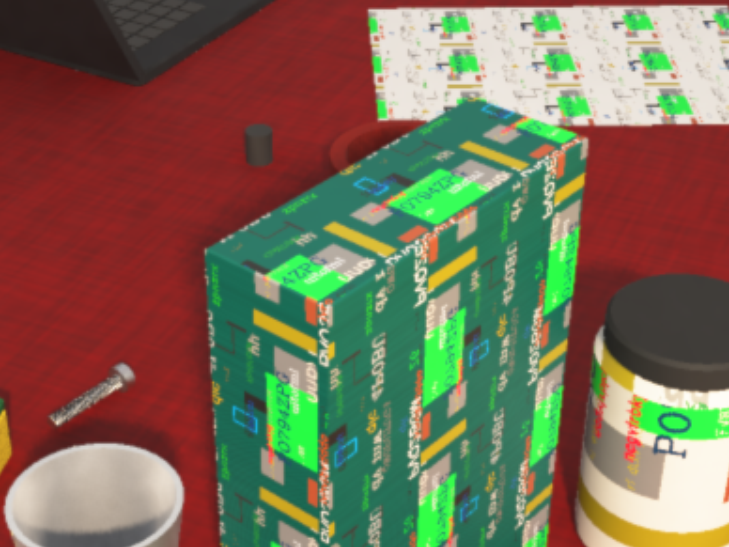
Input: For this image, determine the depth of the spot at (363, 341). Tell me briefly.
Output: Roughly 21.5 in from the viewpoint.
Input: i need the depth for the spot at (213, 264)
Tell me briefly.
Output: 21.8 in.
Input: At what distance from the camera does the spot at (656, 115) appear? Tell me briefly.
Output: It's about 44.8 in away.
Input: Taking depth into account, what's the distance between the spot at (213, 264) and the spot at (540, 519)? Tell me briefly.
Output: About 9.9 in apart.
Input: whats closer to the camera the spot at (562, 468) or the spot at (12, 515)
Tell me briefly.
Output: Should be the spot at (12, 515).
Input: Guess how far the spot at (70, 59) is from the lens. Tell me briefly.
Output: It's 46.7 in away.
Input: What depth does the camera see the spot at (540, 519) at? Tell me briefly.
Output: Estimated at 28.6 in.
